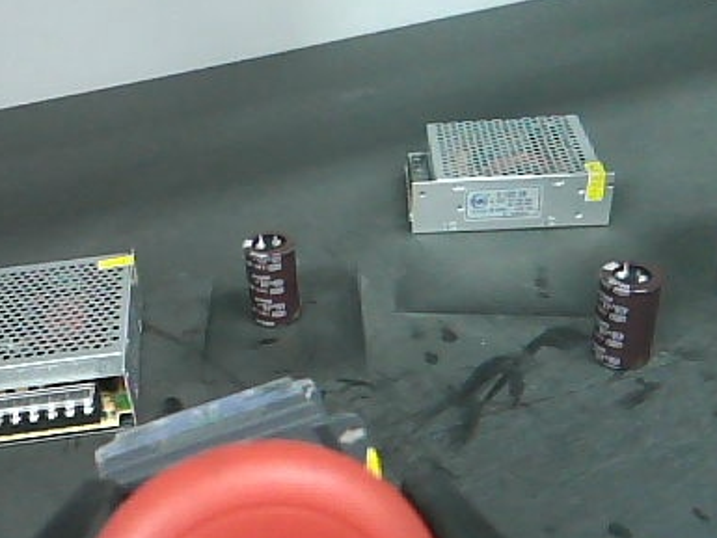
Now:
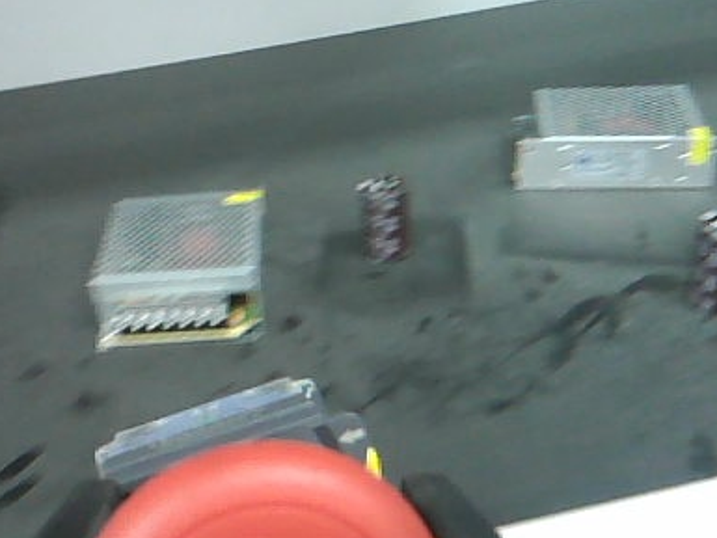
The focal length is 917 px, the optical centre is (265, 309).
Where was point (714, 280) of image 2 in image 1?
[619, 336]
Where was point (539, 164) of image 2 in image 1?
[432, 207]
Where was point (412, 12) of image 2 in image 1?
[296, 38]
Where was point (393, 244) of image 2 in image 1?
[280, 308]
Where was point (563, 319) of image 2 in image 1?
[465, 385]
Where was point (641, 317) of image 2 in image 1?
[546, 378]
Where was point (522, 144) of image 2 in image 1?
[414, 186]
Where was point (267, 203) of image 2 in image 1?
[139, 269]
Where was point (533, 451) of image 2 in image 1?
out of view
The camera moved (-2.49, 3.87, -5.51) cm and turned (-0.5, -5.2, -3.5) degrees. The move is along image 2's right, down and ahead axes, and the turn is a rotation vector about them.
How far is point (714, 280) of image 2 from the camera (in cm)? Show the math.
Same point in image 1: (619, 336)
Lens distortion: small
Without the rotation = (619, 336) rotated by (0.5, 5.2, 3.5) degrees = (716, 354)
Disparity in y = 354 - 280 = 74 px
Pixels from centre = 354 - 309 = 45 px
Depth = (focal length × move down - pixels from centre × move ahead) / disparity = (917 × 3.87 - 45 × (-5.51)) / 74 = (3548.79 - (-247.95)) / 74 = 3796.74 / 74 = 51.3 cm
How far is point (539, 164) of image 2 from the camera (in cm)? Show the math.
Same point in image 1: (432, 207)
Lens distortion: small
Without the rotation = (432, 207) rotated by (0.5, 5.2, 3.5) degrees = (526, 210)
Disparity in y = 210 - 164 = 46 px
Pixels from centre = 210 - 309 = -99 px
Depth = (focal length × move down - pixels from centre × move ahead) / disparity = (917 × 3.87 - (-99) × (-5.51)) / 46 = (3548.79 - 545.49) / 46 = 3003.3 / 46 = 65.3 cm
